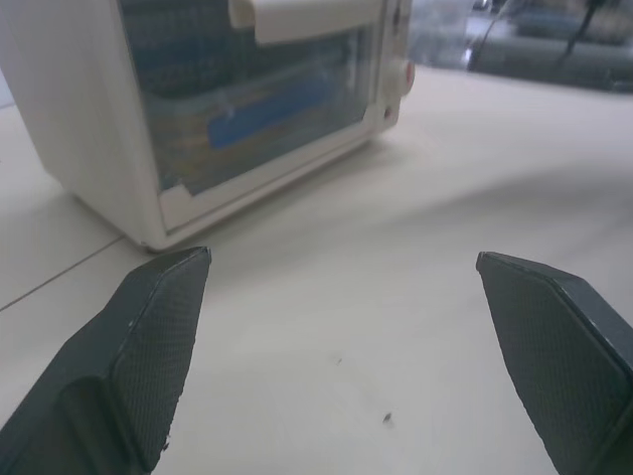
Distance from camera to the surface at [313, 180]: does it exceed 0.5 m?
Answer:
no
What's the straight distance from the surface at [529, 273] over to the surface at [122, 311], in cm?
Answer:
about 7.6 cm
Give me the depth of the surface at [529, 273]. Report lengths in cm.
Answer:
about 7.8 cm
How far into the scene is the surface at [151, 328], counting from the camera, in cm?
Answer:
about 6.7 cm
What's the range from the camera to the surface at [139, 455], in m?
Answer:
about 0.064 m
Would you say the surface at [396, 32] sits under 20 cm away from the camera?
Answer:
no
